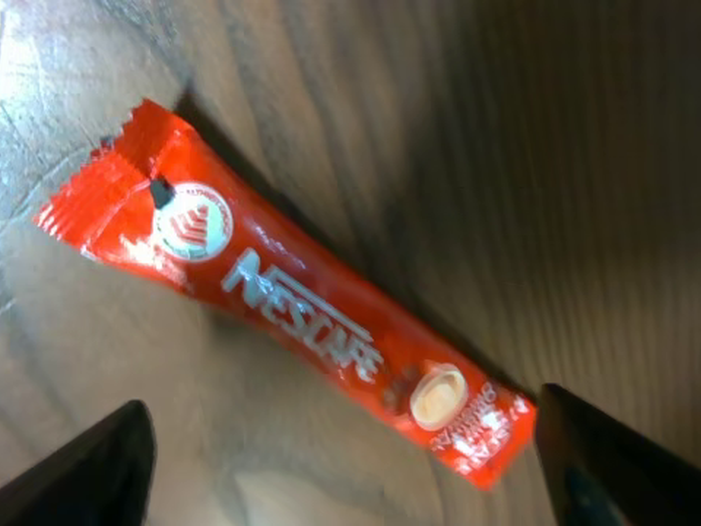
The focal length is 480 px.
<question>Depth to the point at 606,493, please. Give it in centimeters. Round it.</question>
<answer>8 cm</answer>
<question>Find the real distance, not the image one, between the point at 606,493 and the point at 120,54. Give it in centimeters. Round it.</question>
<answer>11 cm</answer>
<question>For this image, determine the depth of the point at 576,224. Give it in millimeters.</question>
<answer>129 mm</answer>
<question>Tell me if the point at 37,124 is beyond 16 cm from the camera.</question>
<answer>nope</answer>
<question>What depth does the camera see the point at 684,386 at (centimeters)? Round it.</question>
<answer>17 cm</answer>
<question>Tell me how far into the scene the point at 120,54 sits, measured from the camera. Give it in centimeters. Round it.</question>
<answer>9 cm</answer>
